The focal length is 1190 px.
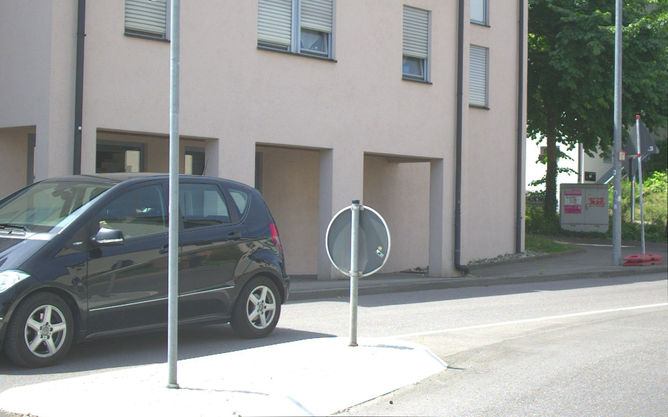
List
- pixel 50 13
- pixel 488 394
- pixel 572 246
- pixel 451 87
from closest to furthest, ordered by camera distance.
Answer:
pixel 488 394, pixel 50 13, pixel 451 87, pixel 572 246

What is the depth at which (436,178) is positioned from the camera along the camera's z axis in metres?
24.9

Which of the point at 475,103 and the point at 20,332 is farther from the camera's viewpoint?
the point at 475,103

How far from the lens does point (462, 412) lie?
8.21 metres

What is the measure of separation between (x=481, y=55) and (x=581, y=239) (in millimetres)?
9812

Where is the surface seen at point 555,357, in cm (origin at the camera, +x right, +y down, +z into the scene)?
(201, 137, 1070)

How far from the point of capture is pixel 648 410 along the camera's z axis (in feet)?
27.0

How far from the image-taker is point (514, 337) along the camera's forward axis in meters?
12.1

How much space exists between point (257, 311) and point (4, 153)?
762cm

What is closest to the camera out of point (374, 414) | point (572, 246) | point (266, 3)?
point (374, 414)

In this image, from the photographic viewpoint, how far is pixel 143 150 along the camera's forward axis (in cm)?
2105

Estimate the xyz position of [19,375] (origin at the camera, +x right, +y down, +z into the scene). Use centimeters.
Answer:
(-241, 131, 921)

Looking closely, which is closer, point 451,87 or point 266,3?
point 266,3

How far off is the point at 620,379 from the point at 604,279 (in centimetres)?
1148

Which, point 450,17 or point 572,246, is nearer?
point 450,17

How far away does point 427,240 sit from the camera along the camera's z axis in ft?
81.0

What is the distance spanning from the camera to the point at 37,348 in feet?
30.7

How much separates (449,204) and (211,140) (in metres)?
5.97

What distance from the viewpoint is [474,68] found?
22980mm

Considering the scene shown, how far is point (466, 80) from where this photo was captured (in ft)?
75.0

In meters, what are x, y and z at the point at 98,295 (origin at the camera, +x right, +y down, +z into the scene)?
(-1.92, 0.75, 9.81)

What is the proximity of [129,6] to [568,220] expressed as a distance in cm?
2305

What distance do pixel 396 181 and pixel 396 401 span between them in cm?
1555
